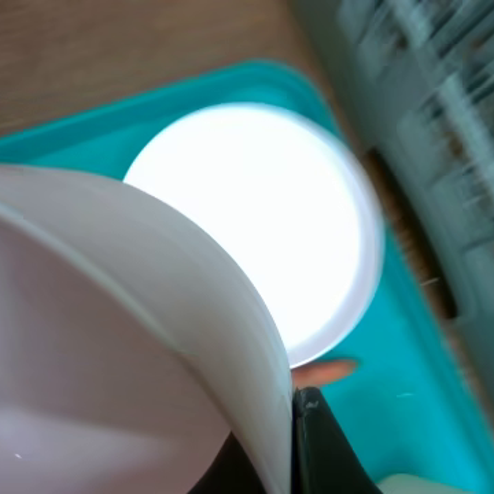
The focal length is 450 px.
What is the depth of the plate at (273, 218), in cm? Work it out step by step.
Real span ≈ 18.6 cm
Edges: (189, 114), (365, 308)
Apparent span = √((365 − 189)² + (308 − 114)²) = 262 px
Depth = focal length × real span / apparent span = 450 × 18.6 / 262 = 31.9 cm
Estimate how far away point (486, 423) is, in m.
0.356
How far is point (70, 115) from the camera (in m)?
0.291
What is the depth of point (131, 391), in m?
0.125
